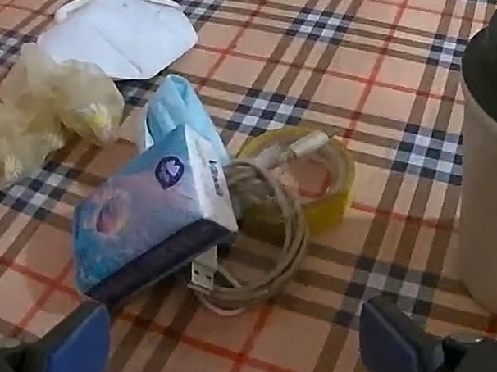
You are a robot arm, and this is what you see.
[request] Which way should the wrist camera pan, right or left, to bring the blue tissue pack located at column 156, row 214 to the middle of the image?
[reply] left
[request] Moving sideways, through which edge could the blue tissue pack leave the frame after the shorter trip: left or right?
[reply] left
